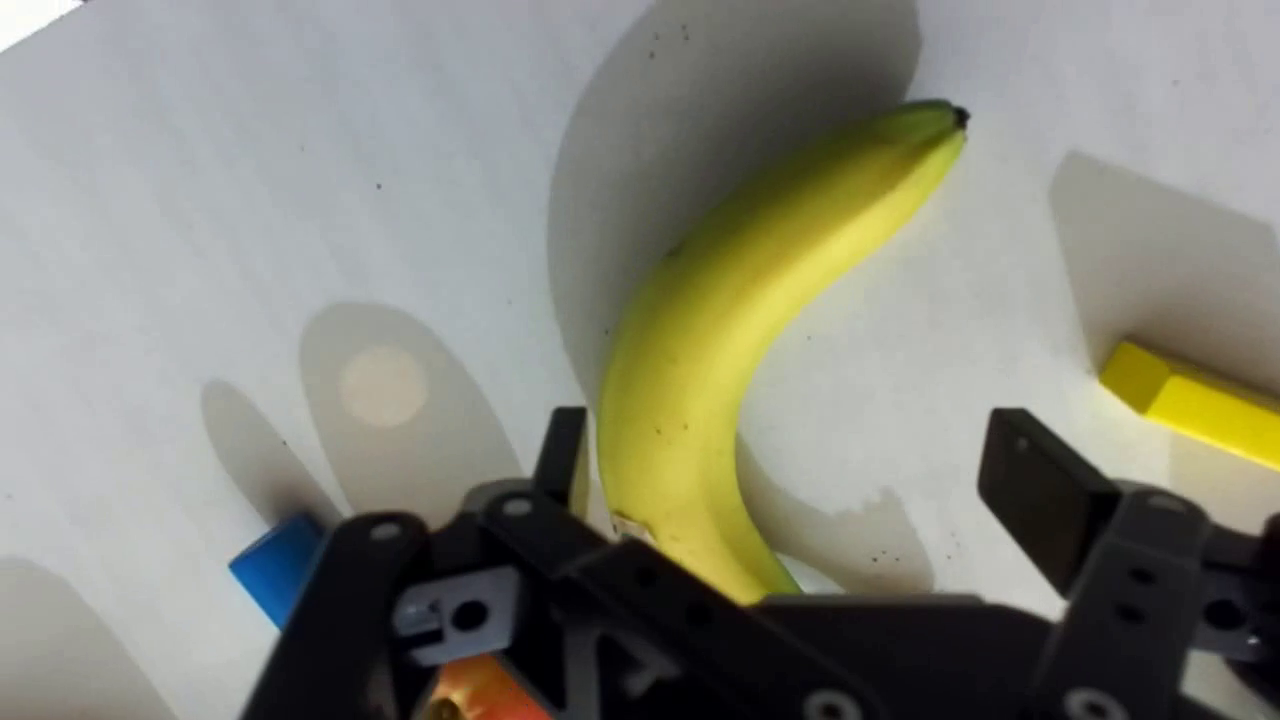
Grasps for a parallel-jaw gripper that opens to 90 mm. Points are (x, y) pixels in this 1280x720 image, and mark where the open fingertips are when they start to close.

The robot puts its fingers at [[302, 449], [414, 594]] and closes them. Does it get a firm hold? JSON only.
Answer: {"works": false, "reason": "misses"}

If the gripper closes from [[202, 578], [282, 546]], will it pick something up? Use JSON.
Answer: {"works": false, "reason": "finger_hits_object"}

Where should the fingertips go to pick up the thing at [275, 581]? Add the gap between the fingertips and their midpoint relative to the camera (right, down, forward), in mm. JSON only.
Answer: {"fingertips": [[242, 481], [349, 623]], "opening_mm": 68, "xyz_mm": [-133, 73, 279]}

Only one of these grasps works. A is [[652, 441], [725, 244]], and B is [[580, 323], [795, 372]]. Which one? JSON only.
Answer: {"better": "B", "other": "too_narrow"}

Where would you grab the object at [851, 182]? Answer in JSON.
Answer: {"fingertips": [[592, 296], [803, 350]]}

